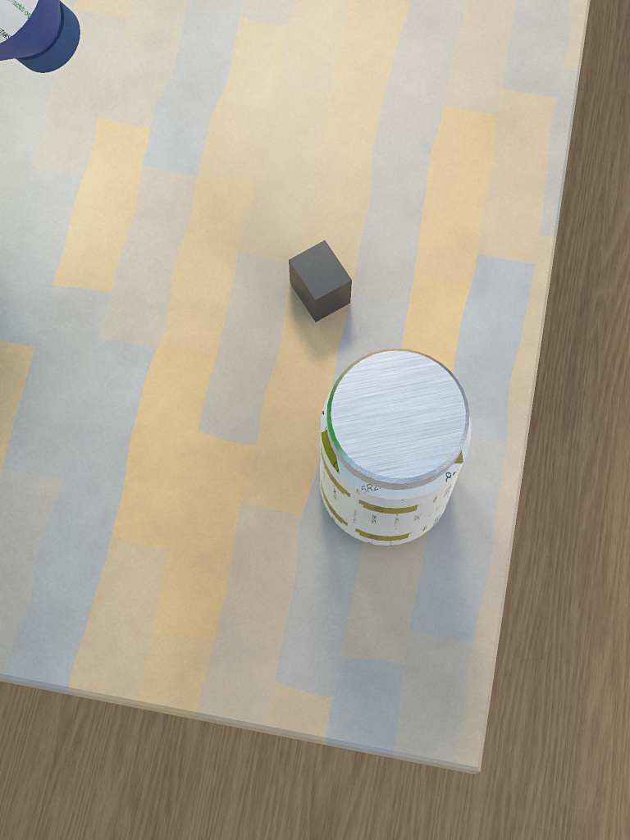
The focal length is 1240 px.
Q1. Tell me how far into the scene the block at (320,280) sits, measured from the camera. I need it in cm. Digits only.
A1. 70.7

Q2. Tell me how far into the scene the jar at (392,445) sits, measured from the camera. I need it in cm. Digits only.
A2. 57.9

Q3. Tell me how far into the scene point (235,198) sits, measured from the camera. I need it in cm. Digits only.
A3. 76.0

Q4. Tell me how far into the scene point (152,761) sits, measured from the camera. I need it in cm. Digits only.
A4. 126.4

